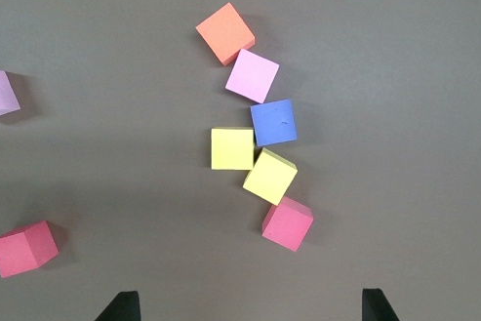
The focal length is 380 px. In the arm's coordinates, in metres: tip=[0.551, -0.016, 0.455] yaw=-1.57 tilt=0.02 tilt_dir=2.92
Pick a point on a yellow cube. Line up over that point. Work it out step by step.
Yellow cube: at (272, 173)
Going straight down, the gripper lands at: (267, 163)
Gap right in the picture ≈ 0.007 m
Gap up in the picture ≈ -0.014 m
Picture right, in the arm's axes = (cos(yaw), sin(yaw)) = (cos(-1.57), sin(-1.57)) = (0.001, -1.000)
Picture up, in the arm's axes = (-sin(yaw), cos(yaw)) = (1.000, 0.001)
Move = gap right × picture right + gap up × picture up = 0.007 × (0.001, -1.000) + (-0.014) × (1.000, 0.001) = (-0.014, -0.007) m
Target = tip + move = (0.551, -0.016) + (-0.014, -0.007) = (0.537, -0.023) m
Length of the move = √((-0.014)² + (-0.007)²) = 0.016 m
Lined up before the move (within 0.02 m)? 0.016 < 0.02, so yes
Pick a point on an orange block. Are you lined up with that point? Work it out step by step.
Orange block: at (225, 31)
Going straight down, the gripper lands at: (267, 163)
Gap right in the picture ≈ -0.056 m
Gap up in the picture ≈ 0.188 m
Picture right, in the arm's axes = (cos(yaw), sin(yaw)) = (cos(-1.57), sin(-1.57)) = (0.001, -1.000)
Picture up, in the arm's axes = (-sin(yaw), cos(yaw)) = (1.000, 0.001)
Move = gap right × picture right + gap up × picture up = -0.056 × (0.001, -1.000) + 0.188 × (1.000, 0.001) = (0.188, 0.056) m
Target = tip + move = (0.551, -0.016) + (0.188, 0.056) = (0.739, 0.040) m
Length of the move = √(0.188² + 0.056²) = 0.196 m
Lined up (within 0.02 m)? 0.196 ≥ 0.02, so no
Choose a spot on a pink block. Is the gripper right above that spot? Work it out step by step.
Pink block: at (253, 72)
Going straight down, the gripper lands at: (267, 163)
Gap right in the picture ≈ -0.019 m
Gap up in the picture ≈ 0.132 m
Picture right, in the arm's axes = (cos(yaw), sin(yaw)) = (cos(-1.57), sin(-1.57)) = (0.001, -1.000)
Picture up, in the arm's axes = (-sin(yaw), cos(yaw)) = (1.000, 0.001)
Move = gap right × picture right + gap up × picture up = -0.019 × (0.001, -1.000) + 0.132 × (1.000, 0.001) = (0.132, 0.019) m
Target = tip + move = (0.551, -0.016) + (0.132, 0.019) = (0.683, 0.003) m
Length of the move = √(0.132² + 0.019²) = 0.133 m
Lined up (within 0.02 m)? 0.133 ≥ 0.02, so no
